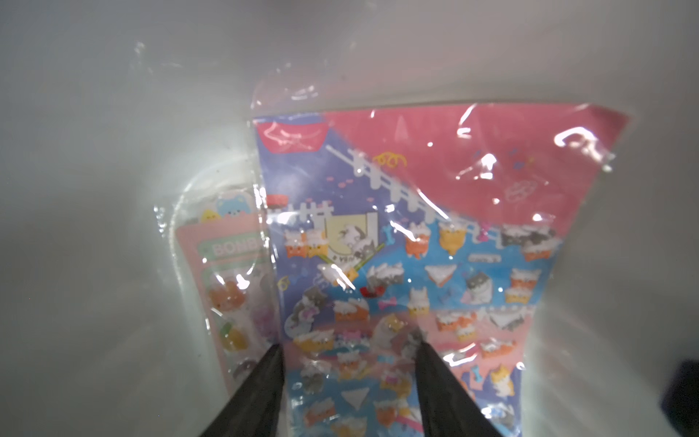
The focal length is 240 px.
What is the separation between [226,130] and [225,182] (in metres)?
0.016

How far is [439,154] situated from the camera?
79 millimetres

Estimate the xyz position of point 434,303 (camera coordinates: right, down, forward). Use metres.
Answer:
(0.033, 0.031, 0.095)

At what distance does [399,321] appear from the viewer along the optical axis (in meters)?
0.095

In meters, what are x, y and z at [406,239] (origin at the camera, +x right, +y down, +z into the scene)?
(0.021, 0.007, 0.088)

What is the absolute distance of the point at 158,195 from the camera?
0.080 m

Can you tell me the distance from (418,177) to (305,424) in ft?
0.316

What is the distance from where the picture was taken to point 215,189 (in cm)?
8.2

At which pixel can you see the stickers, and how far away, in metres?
[415,265], 0.090 metres

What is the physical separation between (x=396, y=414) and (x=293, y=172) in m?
0.097

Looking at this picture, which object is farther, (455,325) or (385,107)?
(455,325)

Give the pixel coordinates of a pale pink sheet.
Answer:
(227, 303)

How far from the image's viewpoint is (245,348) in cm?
9.7

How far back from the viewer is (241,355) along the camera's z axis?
97mm

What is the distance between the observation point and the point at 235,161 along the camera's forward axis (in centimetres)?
8.2

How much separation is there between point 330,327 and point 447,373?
41 mm

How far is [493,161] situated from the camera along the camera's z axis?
8.0cm
